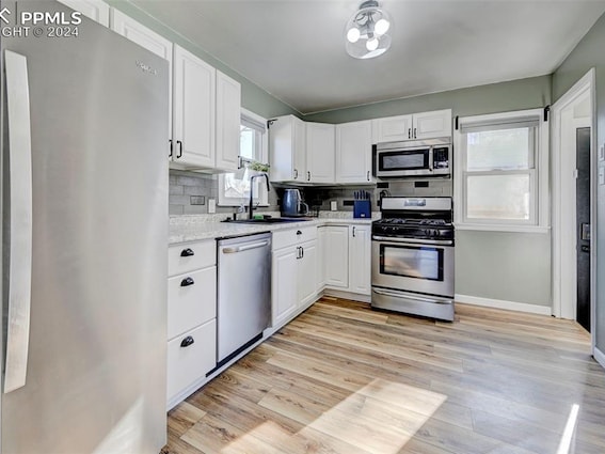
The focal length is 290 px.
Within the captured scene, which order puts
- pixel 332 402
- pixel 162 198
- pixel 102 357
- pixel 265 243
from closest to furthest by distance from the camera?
pixel 102 357
pixel 162 198
pixel 332 402
pixel 265 243

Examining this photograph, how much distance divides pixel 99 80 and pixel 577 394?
279 cm

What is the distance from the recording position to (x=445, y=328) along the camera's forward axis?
273cm

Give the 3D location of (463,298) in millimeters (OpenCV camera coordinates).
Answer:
(1838, 820, 3439)

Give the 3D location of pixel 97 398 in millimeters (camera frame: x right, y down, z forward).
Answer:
(-674, 564, 926)

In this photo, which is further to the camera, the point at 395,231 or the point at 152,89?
the point at 395,231

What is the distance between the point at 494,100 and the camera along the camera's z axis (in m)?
3.27

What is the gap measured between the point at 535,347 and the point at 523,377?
57 centimetres

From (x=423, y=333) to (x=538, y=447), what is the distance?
1239 millimetres

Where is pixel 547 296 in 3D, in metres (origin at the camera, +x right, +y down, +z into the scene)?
(2.49, 0.71, 3.09)

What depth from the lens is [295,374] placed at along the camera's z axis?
1.91 m

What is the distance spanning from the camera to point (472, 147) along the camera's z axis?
3441 millimetres

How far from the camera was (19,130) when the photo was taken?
694mm

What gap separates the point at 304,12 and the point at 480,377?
2.69m

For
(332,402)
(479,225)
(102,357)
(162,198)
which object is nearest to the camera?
(102,357)

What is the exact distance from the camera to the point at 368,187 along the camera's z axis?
388cm

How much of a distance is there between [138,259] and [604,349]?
2.93m

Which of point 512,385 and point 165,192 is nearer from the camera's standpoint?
point 165,192

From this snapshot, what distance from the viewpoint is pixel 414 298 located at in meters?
2.99

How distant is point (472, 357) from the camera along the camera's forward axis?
86.5 inches

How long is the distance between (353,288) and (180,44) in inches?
114

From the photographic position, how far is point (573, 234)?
114 inches
